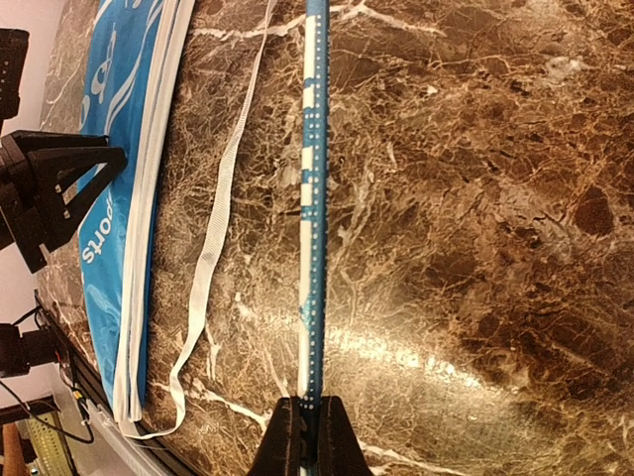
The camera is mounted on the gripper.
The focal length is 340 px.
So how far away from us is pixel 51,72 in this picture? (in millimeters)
Maybe 486 millimeters.
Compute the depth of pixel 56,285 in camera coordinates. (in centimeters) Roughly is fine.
44 centimeters.
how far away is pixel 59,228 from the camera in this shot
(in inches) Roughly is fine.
Approximately 7 inches.
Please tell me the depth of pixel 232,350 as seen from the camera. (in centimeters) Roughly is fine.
The depth is 20 centimeters.
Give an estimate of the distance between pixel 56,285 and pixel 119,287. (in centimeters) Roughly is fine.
Approximately 32 centimeters.
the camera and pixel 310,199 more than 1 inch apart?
yes
